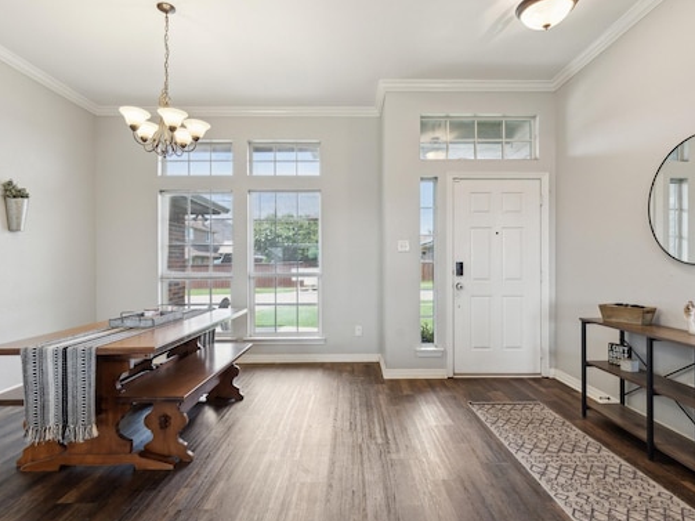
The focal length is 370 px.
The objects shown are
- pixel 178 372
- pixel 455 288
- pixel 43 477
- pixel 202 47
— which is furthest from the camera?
pixel 455 288

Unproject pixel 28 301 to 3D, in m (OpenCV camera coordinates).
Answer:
(-2.95, 0.38, 3.46)

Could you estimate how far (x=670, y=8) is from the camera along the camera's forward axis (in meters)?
2.36

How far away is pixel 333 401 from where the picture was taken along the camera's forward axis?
3102 millimetres

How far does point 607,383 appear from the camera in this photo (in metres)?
2.99

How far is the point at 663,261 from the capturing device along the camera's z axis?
2.43 metres

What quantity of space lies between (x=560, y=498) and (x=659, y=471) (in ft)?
2.35

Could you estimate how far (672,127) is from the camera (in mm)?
2368

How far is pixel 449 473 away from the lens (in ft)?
6.71

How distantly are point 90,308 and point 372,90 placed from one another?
397 cm

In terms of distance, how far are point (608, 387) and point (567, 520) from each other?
1737 millimetres

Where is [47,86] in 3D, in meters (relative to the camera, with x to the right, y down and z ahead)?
(-2.94, -1.71, 3.67)

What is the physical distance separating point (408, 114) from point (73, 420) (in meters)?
3.57

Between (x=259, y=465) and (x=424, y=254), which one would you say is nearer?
(x=259, y=465)

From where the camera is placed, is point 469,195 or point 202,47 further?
point 469,195

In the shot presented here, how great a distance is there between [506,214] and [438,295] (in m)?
1.06

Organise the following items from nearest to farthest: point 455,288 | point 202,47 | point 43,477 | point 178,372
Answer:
point 43,477
point 178,372
point 202,47
point 455,288

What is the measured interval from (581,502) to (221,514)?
5.66 feet

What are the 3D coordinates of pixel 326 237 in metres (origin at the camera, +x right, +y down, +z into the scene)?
(-0.24, -0.28, 4.34)

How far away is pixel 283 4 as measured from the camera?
2.58 meters

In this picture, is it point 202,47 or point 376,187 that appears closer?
point 202,47

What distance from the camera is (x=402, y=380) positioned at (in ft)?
12.0

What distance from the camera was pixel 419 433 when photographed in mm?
2535
